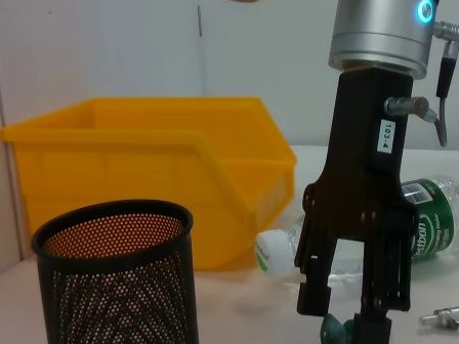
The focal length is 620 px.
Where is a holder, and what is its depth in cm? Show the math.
Position in the image: (118, 287)
Edges: (40, 285), (193, 277)
Apparent size = sqrt((193 - 40)**2 + (285 - 277)**2) = 153 px
Real size ~ 7.7 cm
Depth = focal length * real size / apparent size = 620 * 7.7 / 153 = 31.2 cm
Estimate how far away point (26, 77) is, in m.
0.552
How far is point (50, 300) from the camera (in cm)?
31.1
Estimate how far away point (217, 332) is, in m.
0.416
